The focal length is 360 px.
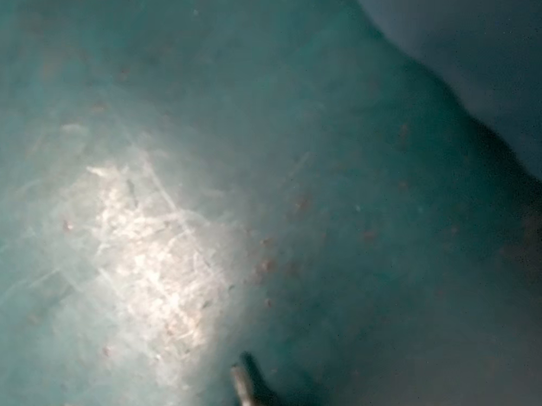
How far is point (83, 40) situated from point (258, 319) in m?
0.076

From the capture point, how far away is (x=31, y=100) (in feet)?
0.298

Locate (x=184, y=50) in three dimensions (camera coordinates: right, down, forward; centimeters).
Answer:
(-2.0, -3.3, 8.8)

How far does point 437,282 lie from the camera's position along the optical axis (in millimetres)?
91

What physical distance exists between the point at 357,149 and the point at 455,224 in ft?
0.095

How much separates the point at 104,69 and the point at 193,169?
3.0 centimetres

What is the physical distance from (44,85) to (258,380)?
0.088 meters

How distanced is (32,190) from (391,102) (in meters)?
0.091

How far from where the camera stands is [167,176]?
0.299ft

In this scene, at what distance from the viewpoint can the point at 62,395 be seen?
97 millimetres

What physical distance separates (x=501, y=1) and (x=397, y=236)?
0.168 ft

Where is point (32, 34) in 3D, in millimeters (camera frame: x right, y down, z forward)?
(-57, -37, 89)

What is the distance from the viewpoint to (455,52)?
0.283 ft

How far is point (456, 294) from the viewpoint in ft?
0.297

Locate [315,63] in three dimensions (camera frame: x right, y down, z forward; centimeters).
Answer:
(1.0, -2.9, 8.8)

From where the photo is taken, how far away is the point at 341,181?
90mm

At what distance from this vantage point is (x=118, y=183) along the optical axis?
9.2cm

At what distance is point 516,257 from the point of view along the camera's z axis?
0.089m
